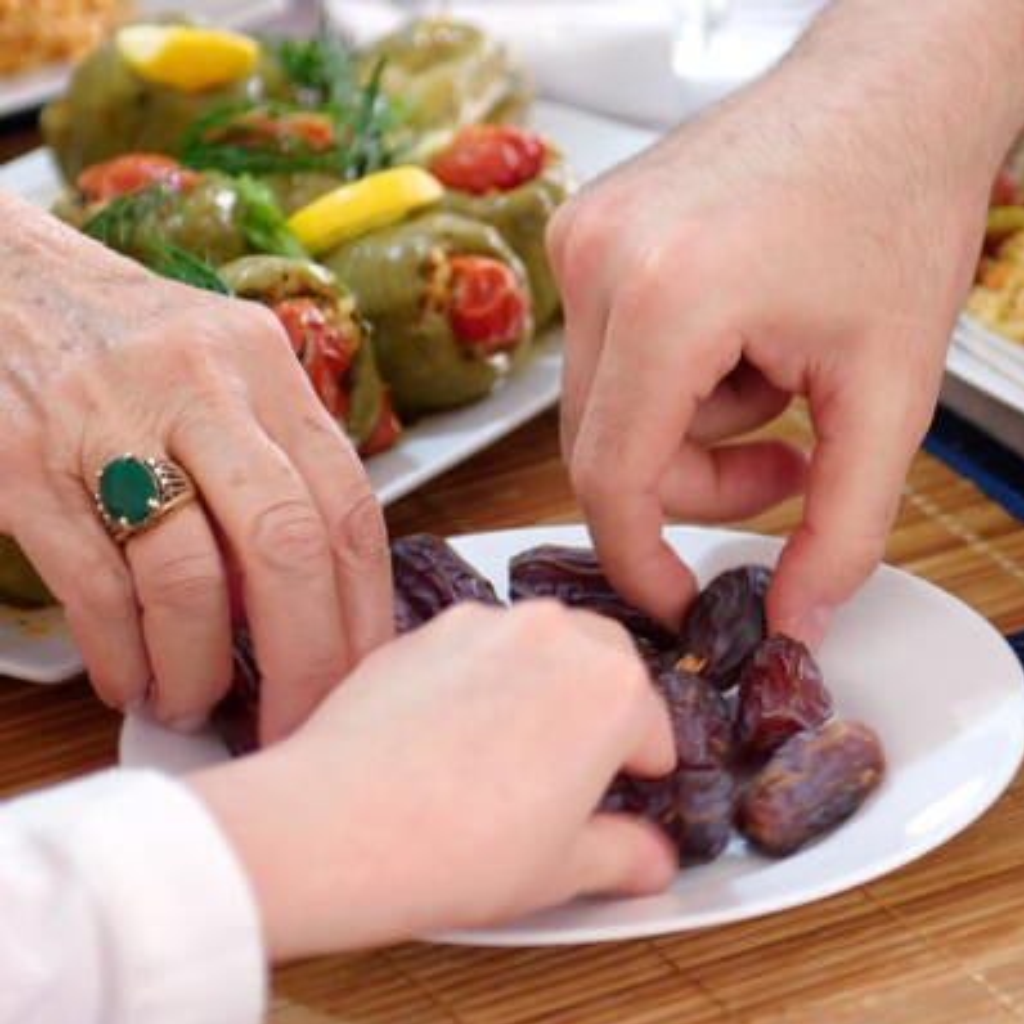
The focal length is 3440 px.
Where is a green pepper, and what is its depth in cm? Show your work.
Position in the image: (127, 111)
Endpoints: (39, 127), (271, 75)
Size in pixels = sqrt((271 - 39)^2 + (127 - 75)^2) = 238 px
True size: about 8.1 cm
Depth = focal length * true size / size in pixels = 3440 * 8.1 / 238 = 117.1 cm
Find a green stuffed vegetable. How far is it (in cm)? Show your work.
Position in the image: (438, 307)
Endpoints: (397, 225), (482, 394)
Size in pixels = sqrt((482 - 397)^2 + (394 - 225)^2) = 189 px
True size: about 5.7 cm
Depth = focal length * true size / size in pixels = 3440 * 5.7 / 189 = 103.7 cm
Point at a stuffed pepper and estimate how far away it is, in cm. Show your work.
Position in the image: (176, 212)
Endpoints: (63, 196), (299, 245)
Size in pixels = sqrt((299 - 63)^2 + (245 - 196)^2) = 241 px
True size: about 7.2 cm
Depth = focal length * true size / size in pixels = 3440 * 7.2 / 241 = 102.8 cm
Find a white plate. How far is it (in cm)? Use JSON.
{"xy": [868, 680], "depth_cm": 85.6}
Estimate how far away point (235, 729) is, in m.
0.832
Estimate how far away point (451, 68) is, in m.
1.205
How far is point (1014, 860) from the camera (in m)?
0.823
